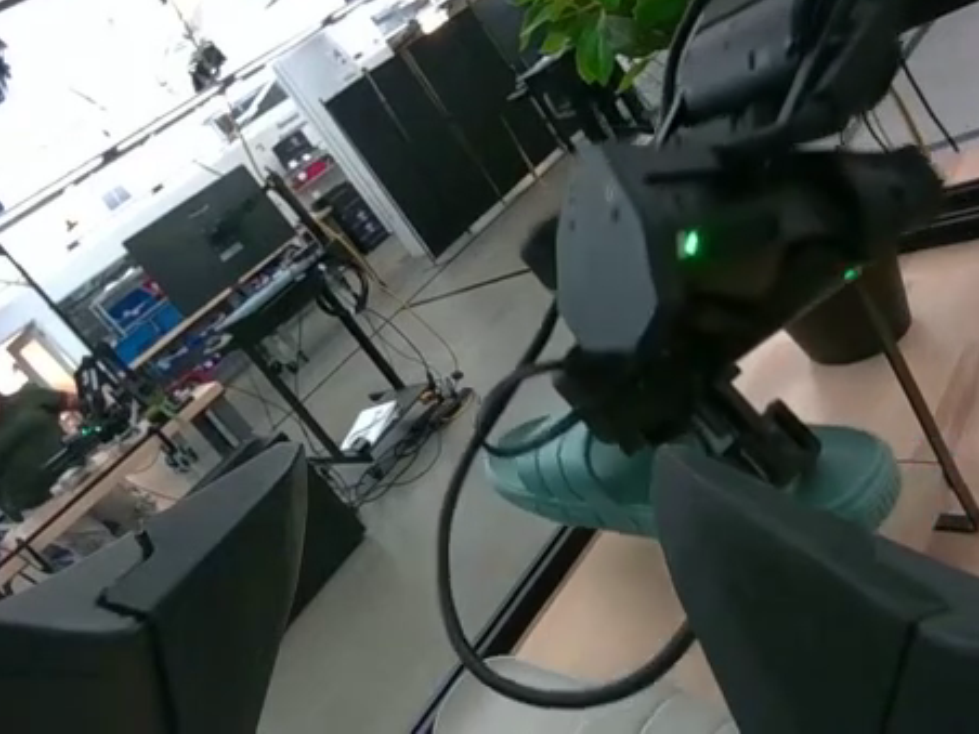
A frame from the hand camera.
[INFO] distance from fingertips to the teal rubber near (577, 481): 33 centimeters
